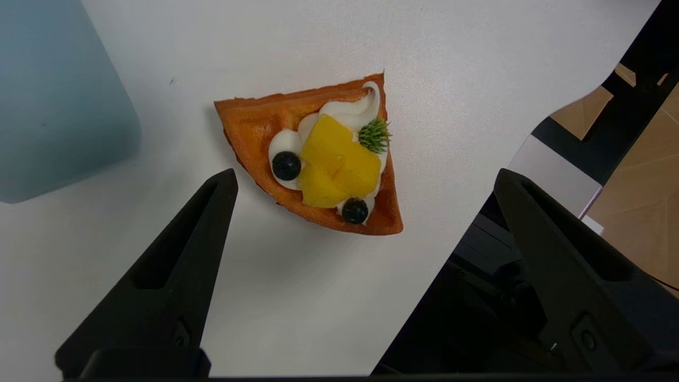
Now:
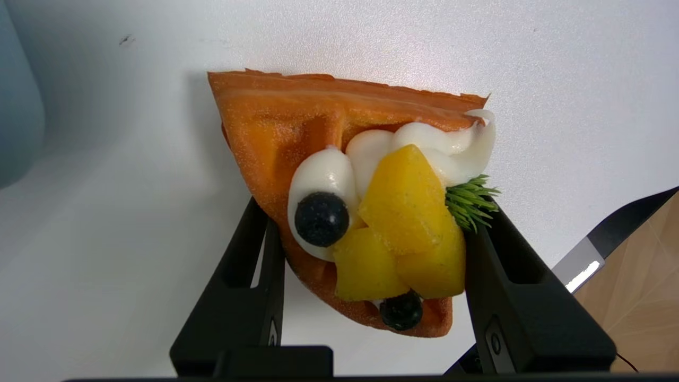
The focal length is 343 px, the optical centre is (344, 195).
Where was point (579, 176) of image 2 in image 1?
[455, 112]
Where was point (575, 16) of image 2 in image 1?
[409, 24]
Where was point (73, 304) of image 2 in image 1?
hidden
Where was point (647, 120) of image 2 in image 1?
[489, 67]
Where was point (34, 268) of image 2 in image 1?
[155, 223]
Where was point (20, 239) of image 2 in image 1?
[148, 207]
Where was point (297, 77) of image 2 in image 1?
[264, 95]
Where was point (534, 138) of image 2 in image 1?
[414, 96]
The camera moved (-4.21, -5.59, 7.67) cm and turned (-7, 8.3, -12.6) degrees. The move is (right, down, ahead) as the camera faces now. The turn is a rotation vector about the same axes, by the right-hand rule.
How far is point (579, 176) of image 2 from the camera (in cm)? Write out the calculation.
In image 1: (455, 112)
Lens distortion: small
Without the rotation = (455, 112) rotated by (7, -8.3, 12.6) degrees = (425, 92)
Parallax in x = 425 − 579 = -154 px
Pixels from centre = 425 − 344 = 81 px
Depth = (focal length × move right − pixels from centre × move ahead) ÷ parallax = (343 × (-4.21) − 81 × 7.67) ÷ (-154) = (-1444.03 − 621.27) ÷ (-154) = -2065.3 ÷ (-154) = 13.4 cm
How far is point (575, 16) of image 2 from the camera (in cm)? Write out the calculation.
In image 1: (409, 24)
Lens distortion: small
Without the rotation = (409, 24) rotated by (7, -8.3, 12.6) degrees = (403, -12)
Parallax in x = 403 − 575 = -172 px
Pixels from centre = 403 − 344 = 59 px
Depth = (focal length × move right − pixels from centre × move ahead) ÷ parallax = (343 × (-4.21) − 59 × 7.67) ÷ (-172) = (-1444.03 − 452.53) ÷ (-172) = -1896.56 ÷ (-172) = 11.0 cm
